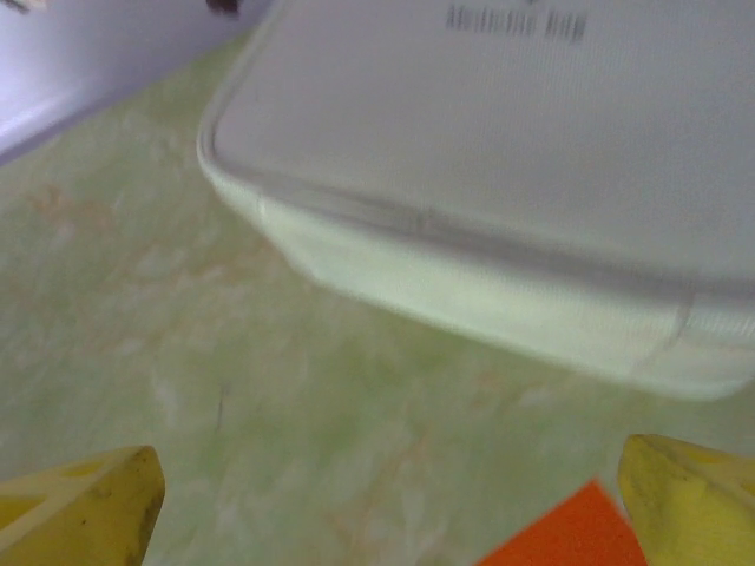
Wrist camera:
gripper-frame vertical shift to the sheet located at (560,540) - 10.3 centimeters down.
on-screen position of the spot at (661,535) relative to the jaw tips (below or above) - Below.
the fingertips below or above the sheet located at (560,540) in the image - Above.
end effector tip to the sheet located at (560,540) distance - 13.8 centimeters.
